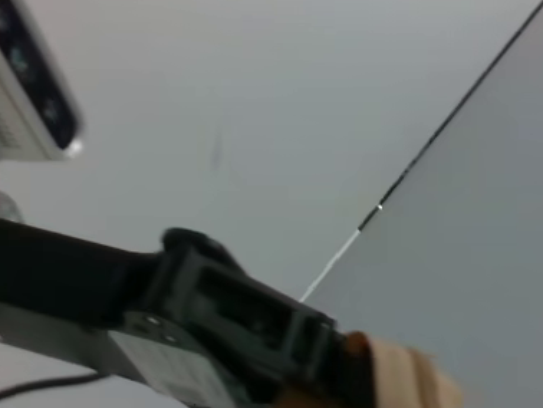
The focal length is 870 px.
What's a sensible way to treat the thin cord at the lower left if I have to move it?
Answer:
Move it gently without tugging or sharply bending it, and keep it clear of moving parts.
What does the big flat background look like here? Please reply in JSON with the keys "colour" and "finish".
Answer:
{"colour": "grey", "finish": "plain"}
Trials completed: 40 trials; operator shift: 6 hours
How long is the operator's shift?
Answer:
The operator's shift is 6 hours.
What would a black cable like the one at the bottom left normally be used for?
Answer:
Carrying power or data
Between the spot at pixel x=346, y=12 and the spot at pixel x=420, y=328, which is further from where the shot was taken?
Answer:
spot at pixel x=346, y=12
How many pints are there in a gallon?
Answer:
There are 8 pints in a gallon.
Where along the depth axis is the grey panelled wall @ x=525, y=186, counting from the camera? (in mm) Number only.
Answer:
750
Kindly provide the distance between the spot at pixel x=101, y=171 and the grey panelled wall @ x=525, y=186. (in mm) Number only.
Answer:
373
